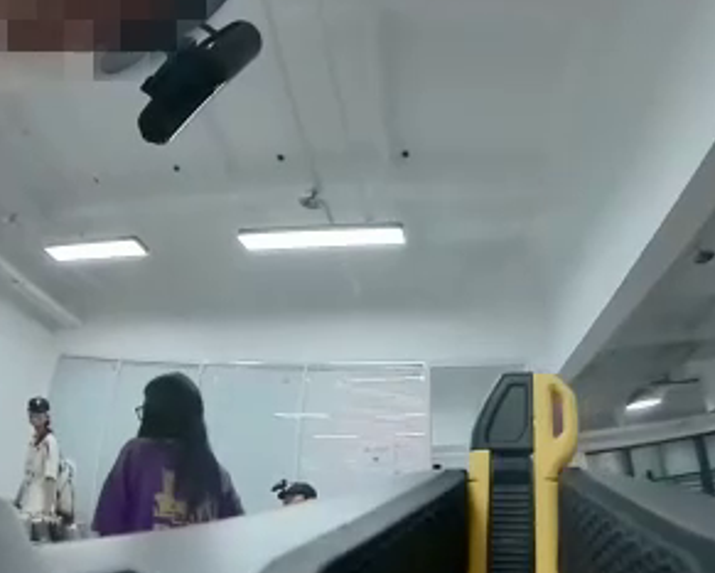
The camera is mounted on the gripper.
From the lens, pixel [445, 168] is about 3.1 metres away.
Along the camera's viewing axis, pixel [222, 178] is 3.6 metres out.
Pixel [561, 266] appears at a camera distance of 2.6 metres.
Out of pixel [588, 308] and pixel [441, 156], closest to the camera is pixel [588, 308].
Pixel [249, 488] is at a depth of 3.1 metres.
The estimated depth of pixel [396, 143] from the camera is 3.0 metres.
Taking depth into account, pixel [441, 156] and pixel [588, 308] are 1.8 metres apart.
